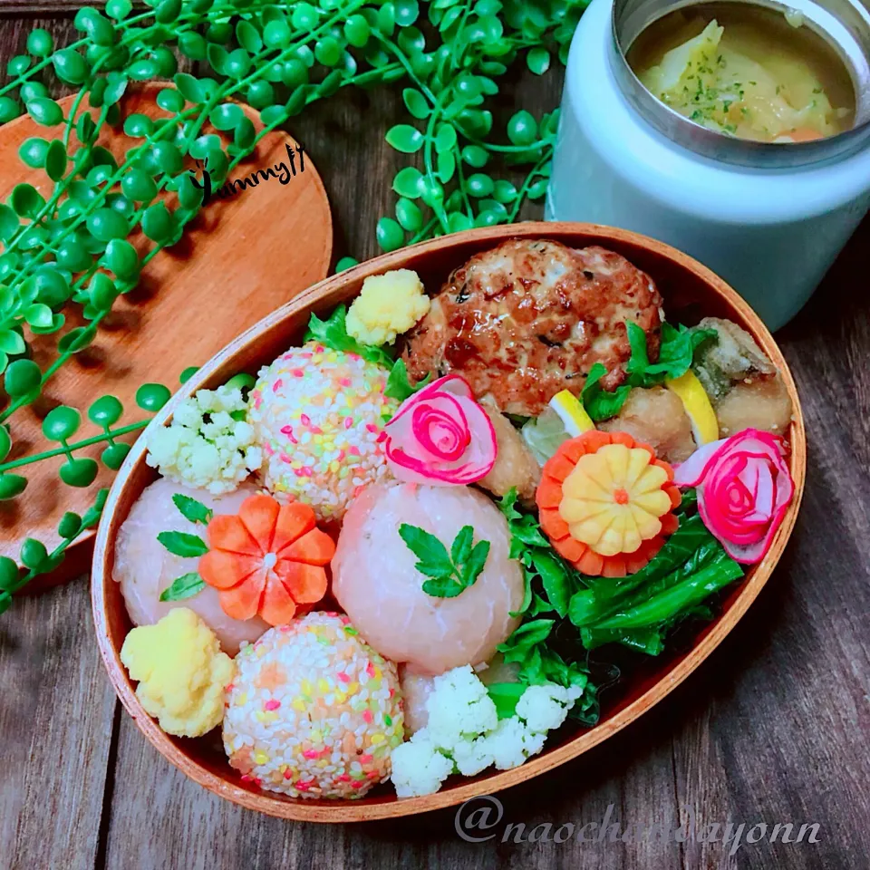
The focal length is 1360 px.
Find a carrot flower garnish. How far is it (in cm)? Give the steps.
Pixel: (606, 504)
Endpoints: (583, 435), (632, 573)
Size in the image = √((632 - 583)² + (573 - 435)²) = 146 px
Actual size ≈ 3.5 cm
Depth = focal length · actual size / size in the image = 1360 · 3.5 / 146 = 32.6 cm
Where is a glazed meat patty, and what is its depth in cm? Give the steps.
Pixel: (535, 323)
Endpoints: (406, 348), (660, 297)
Size in the image = √((660 - 406)² + (348 - 297)²) = 259 px
Actual size ≈ 6.6 cm
Depth = focal length · actual size / size in the image = 1360 · 6.6 / 259 = 34.7 cm
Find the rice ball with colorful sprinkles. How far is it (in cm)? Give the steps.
Pixel: (314, 711)
Endpoints: (306, 617), (319, 797)
Size in the image = √((319 - 306)² + (797 - 617)²) = 180 px
Actual size ≈ 4.4 cm
Depth = focal length · actual size / size in the image = 1360 · 4.4 / 180 = 33.2 cm
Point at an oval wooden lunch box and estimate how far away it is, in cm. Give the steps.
Pixel: (287, 332)
Endpoints: (140, 729), (739, 299)
Size in the image = √((739 - 140)² + (729 - 299)²) = 737 px
Actual size ≈ 19.0 cm
Depth = focal length · actual size / size in the image = 1360 · 19.0 / 737 = 35.1 cm
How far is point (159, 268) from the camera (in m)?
0.421
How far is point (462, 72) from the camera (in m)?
0.421
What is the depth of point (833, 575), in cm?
40.5
